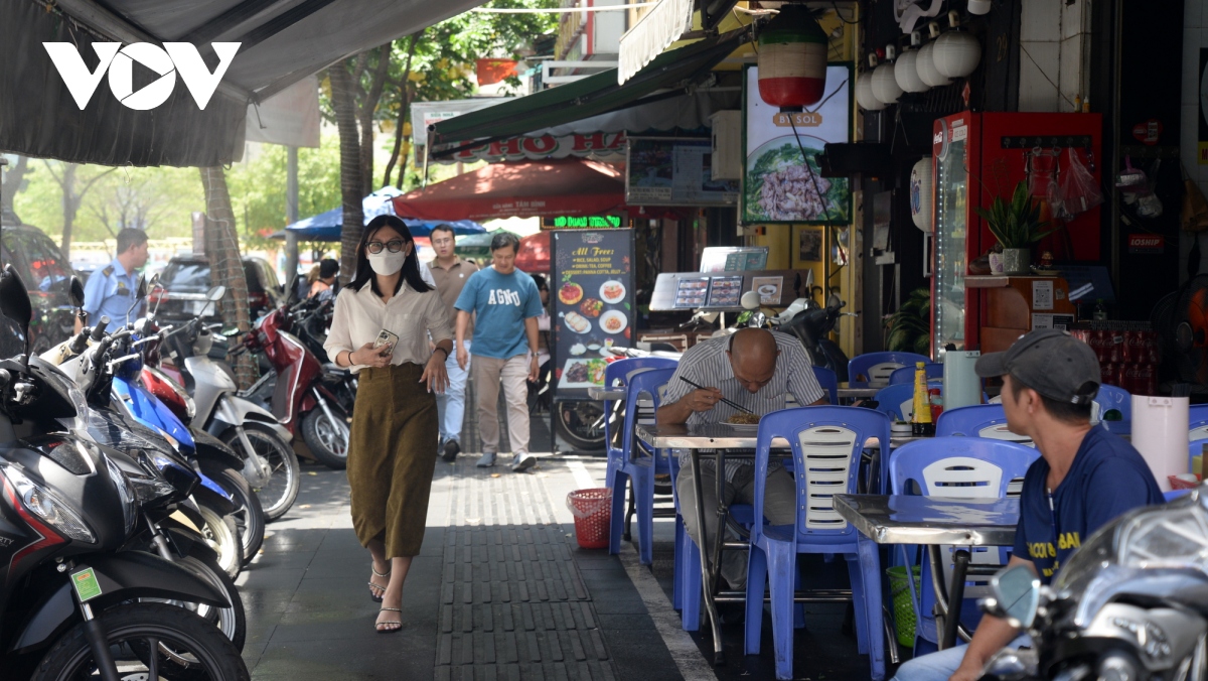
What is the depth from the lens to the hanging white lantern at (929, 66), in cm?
976.6
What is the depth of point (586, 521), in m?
8.203
